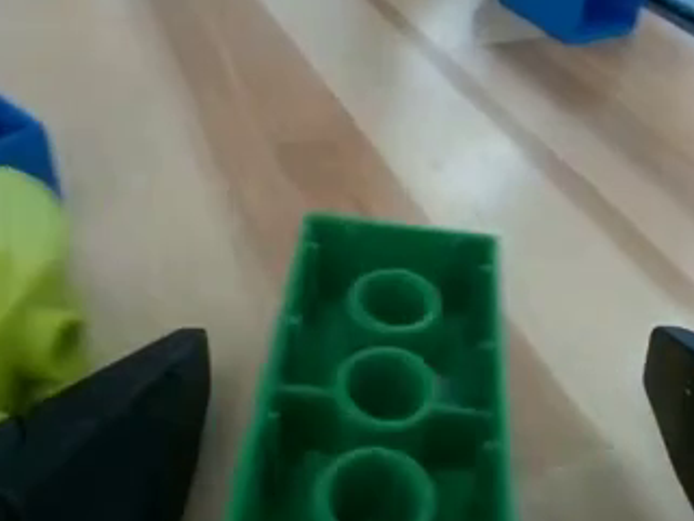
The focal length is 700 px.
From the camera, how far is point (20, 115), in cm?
12.5 centimeters.
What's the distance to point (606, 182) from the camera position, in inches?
6.4 inches.
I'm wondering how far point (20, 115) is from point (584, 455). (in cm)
11.1 centimeters.
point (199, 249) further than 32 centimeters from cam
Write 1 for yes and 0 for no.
0
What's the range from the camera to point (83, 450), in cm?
6.9 centimeters.
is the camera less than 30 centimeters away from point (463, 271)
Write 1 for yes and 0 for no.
1
